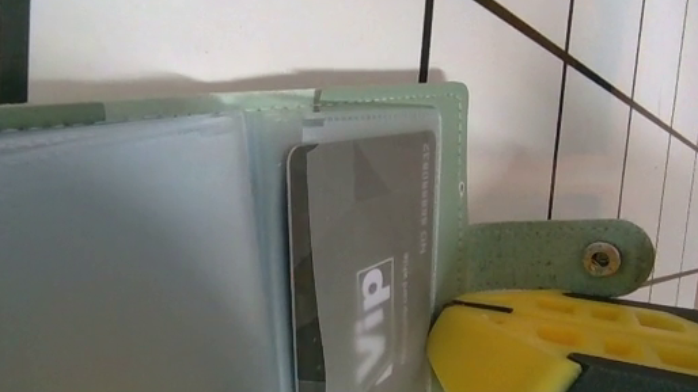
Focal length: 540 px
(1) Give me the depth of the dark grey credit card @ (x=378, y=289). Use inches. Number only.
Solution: 4.8
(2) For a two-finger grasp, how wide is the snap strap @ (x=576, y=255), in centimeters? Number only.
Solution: 2.0
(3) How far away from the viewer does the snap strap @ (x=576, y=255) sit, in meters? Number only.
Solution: 0.148
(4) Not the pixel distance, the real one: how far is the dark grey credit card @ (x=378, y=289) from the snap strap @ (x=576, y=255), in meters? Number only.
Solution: 0.065
